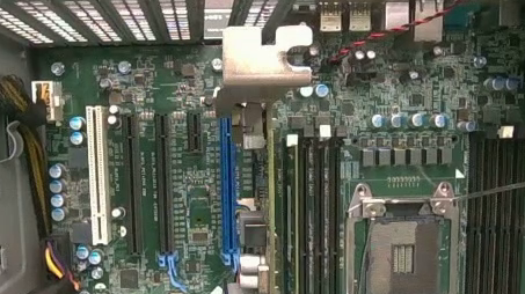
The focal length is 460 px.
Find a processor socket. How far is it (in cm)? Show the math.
Position in the image: (402, 247)
Edge pixels: (344, 257), (458, 256)
Size in pixels = √((458 - 344)² + (257 - 256)²) = 114 px
Physical size ≈ 7.7 cm
Depth = focal length · physical size / size in pixels = 460 · 7.7 / 114 = 31.1 cm
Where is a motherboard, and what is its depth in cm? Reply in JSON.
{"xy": [154, 97], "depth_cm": 28.9}
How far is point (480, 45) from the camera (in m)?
0.294
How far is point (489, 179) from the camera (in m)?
0.297
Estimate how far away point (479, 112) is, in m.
0.297
